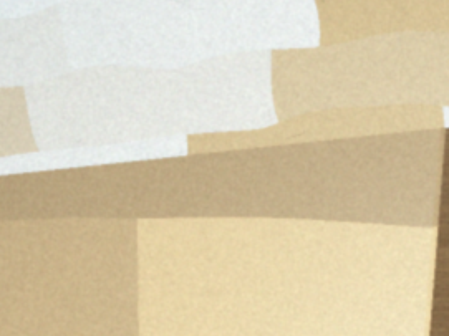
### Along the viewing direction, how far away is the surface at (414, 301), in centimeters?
34.8 cm

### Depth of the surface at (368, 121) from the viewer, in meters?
0.326 m

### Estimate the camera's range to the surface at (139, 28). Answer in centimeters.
32.0 cm

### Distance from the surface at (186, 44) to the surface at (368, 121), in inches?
2.3 in

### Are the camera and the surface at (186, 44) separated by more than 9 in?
yep

